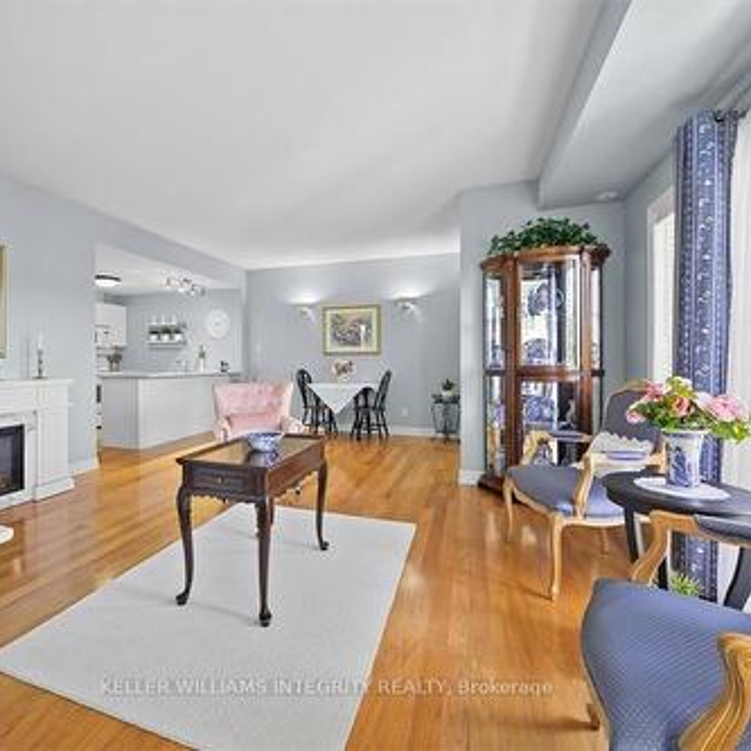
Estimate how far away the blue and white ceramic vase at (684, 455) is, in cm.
164.4
